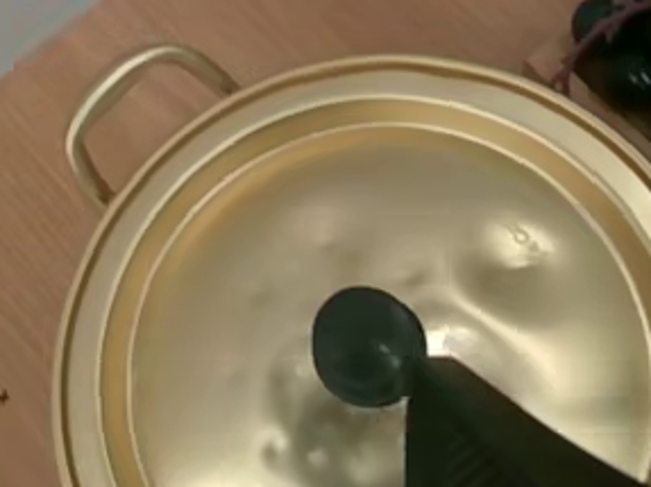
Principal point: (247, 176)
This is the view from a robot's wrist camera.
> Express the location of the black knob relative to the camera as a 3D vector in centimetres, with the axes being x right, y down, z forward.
(2.7, 3.6, 19.5)
